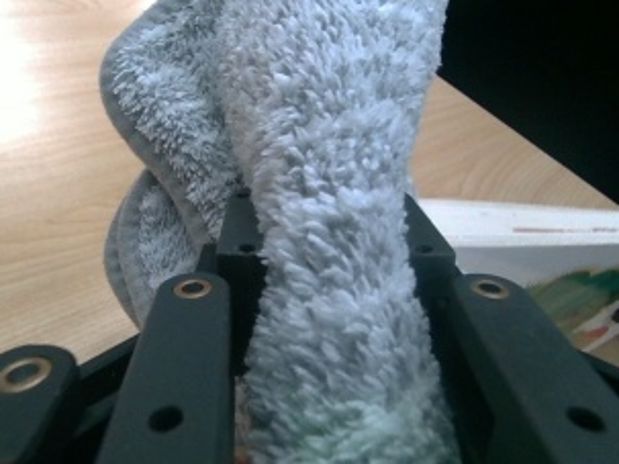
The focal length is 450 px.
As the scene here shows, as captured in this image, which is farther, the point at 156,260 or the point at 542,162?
the point at 542,162

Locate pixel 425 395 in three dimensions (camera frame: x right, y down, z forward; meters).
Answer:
(0.018, 0.025, 0.069)

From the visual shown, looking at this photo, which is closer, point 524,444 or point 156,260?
point 524,444

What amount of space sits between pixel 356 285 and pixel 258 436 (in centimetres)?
2.9

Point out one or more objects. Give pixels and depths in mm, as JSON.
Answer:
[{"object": "cloth", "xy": [336, 252], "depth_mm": 75}]

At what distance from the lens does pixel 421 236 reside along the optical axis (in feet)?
0.287

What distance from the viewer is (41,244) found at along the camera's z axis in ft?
0.698

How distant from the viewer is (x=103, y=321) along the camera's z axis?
198 mm

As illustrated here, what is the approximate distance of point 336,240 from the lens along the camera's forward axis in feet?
0.249

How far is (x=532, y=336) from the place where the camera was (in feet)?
0.208

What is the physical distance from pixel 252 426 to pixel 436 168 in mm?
353

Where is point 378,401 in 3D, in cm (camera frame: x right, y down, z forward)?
(1.0, 2.5, 6.7)

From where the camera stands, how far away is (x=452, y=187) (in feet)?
1.247

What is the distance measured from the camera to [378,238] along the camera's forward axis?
7.7 cm

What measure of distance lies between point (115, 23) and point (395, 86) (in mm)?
374

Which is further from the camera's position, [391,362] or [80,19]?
[80,19]

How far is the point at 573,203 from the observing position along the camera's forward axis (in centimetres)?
43.5

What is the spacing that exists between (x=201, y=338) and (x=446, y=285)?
4.5cm
